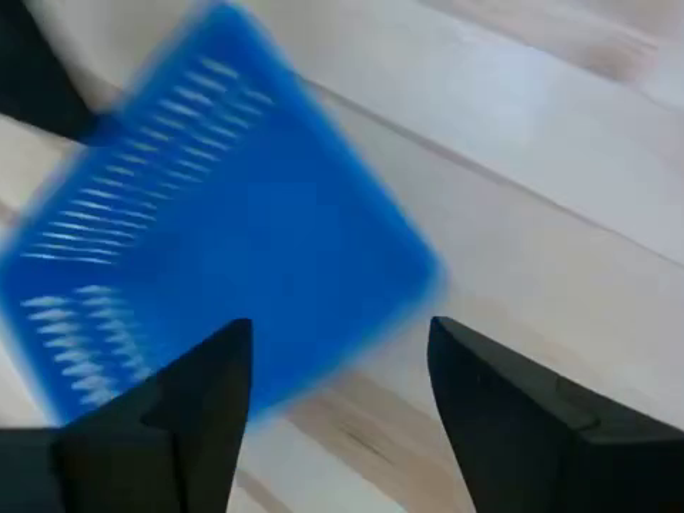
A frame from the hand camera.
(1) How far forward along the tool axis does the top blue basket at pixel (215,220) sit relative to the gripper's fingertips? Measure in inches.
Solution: 4.8
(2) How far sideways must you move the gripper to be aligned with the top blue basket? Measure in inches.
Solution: 2.0 to the left
